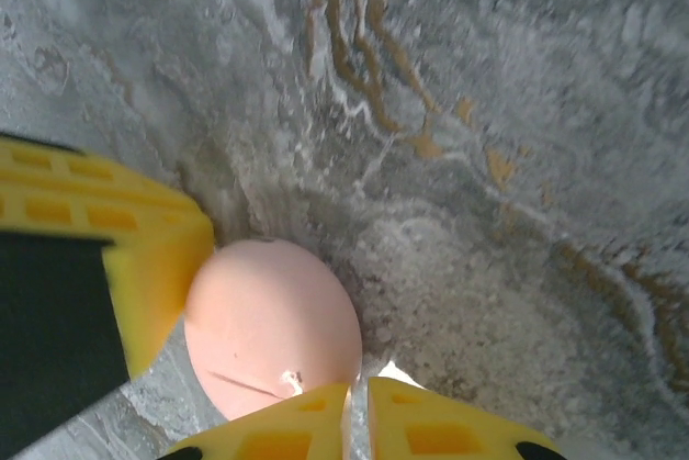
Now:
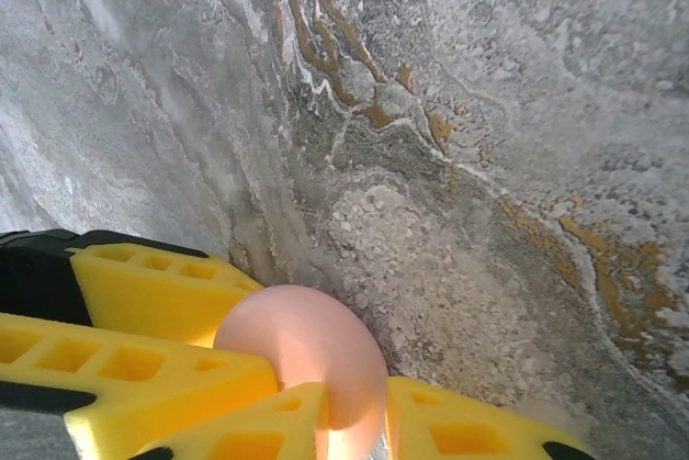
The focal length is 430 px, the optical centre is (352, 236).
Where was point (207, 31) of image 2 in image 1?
[209, 29]
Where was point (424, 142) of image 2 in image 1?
[478, 178]
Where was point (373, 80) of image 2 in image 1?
[424, 110]
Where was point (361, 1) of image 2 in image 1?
[418, 27]
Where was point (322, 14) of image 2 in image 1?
[367, 33]
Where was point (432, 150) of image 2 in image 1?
[488, 188]
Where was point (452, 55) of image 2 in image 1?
[522, 96]
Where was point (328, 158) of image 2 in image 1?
[358, 184]
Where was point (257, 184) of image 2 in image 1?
[259, 204]
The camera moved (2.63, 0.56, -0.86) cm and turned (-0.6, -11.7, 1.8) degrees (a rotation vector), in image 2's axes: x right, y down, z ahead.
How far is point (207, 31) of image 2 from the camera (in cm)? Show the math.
Match in image 1: (209, 29)
Lens distortion: small
Without the rotation = (209, 29) rotated by (0.6, 11.7, -1.8) degrees = (295, 36)
Parallax in x = 295 − 207 = 88 px
Pixels from centre = 295 − 352 = -57 px
Depth = (focal length × move right − pixels from centre × move ahead) ÷ parallax = (430 × 2.63 − (-57) × (-0.86)) ÷ 88 = (1130.9 − 49.02) ÷ 88 = 1081.88 ÷ 88 = 12.3 cm
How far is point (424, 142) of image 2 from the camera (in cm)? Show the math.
Match in image 1: (478, 178)
Lens distortion: small
Without the rotation = (478, 178) rotated by (0.6, 11.7, -1.8) degrees = (579, 162)
Parallax in x = 579 − 424 = 155 px
Pixels from centre = 579 − 352 = 227 px
Depth = (focal length × move right − pixels from centre × move ahead) ÷ parallax = (430 × 2.63 − 227 × (-0.86)) ÷ 155 = (1130.9 − (-195.22)) ÷ 155 = 1326.12 ÷ 155 = 8.6 cm
